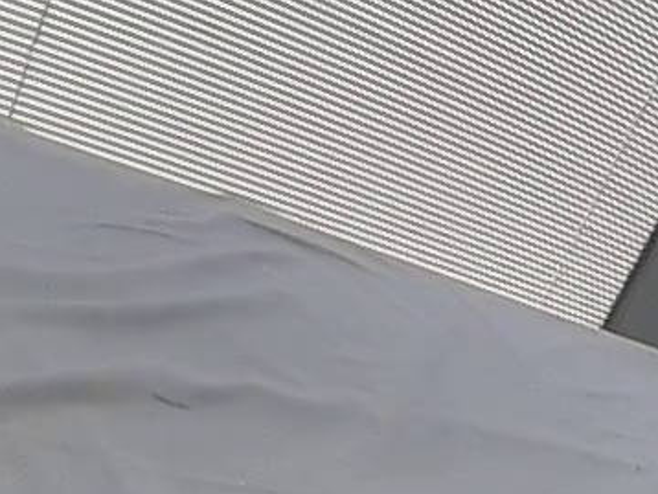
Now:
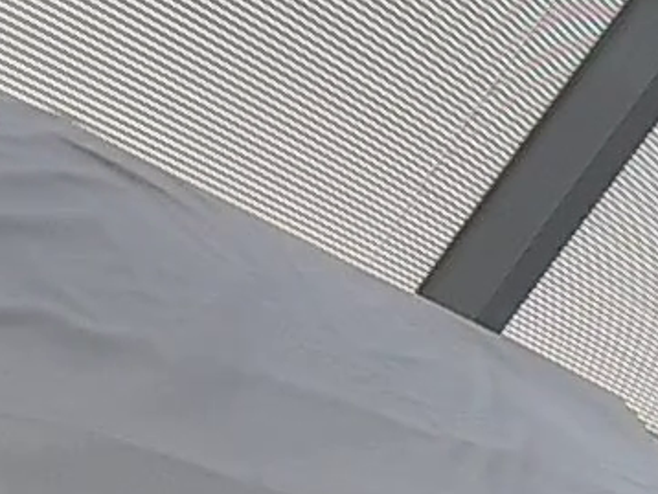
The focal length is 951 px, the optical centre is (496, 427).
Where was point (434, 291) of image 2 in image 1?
[621, 324]
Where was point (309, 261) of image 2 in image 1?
[497, 311]
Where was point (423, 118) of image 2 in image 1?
[587, 155]
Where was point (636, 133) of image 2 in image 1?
out of view
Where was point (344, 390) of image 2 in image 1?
[552, 431]
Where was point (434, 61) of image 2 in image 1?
[590, 97]
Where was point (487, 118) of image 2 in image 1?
[650, 146]
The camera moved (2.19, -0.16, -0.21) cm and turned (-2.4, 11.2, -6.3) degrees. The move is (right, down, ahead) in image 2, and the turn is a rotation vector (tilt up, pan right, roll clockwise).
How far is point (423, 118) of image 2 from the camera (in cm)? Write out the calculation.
Match in image 1: (587, 155)
Lens distortion: too large to triangulate
Depth ≈ 147.7 cm
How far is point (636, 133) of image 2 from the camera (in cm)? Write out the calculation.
Match in image 1: out of view, so can't triangulate
Depth ≈ 151.6 cm
